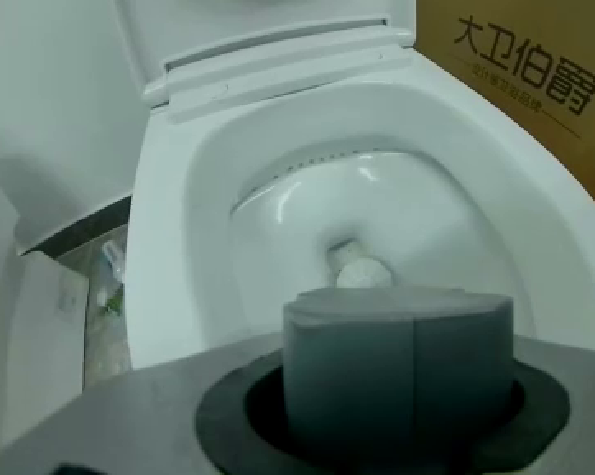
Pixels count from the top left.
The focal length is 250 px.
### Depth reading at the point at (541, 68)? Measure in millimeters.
221 mm.

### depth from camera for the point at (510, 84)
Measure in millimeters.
298 mm.

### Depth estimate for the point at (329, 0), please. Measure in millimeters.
232 mm.

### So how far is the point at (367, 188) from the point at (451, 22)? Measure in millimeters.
465 mm.

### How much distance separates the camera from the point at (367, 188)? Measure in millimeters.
366 mm.

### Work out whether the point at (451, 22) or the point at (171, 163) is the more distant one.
The point at (451, 22).

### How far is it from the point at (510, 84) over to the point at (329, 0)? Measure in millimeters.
376 mm.

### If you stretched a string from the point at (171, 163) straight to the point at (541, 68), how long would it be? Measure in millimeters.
554 mm.

